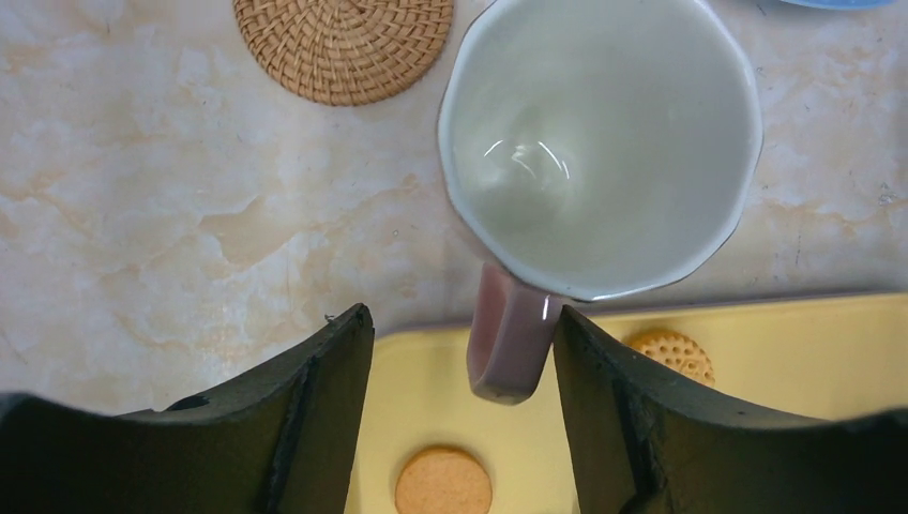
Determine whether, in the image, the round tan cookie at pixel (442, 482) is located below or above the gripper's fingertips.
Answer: The round tan cookie at pixel (442, 482) appears below the gripper's fingertips in the image.
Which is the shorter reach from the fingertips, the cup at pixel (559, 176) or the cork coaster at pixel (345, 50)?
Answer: For the cup versus the cork coaster at pixel (345, 50), the item nearer the tool tip is the cup.
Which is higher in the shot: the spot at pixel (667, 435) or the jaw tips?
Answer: In the shot, the jaw tips appear higher than the spot at pixel (667, 435).
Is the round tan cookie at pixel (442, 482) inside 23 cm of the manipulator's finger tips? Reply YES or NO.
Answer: YES
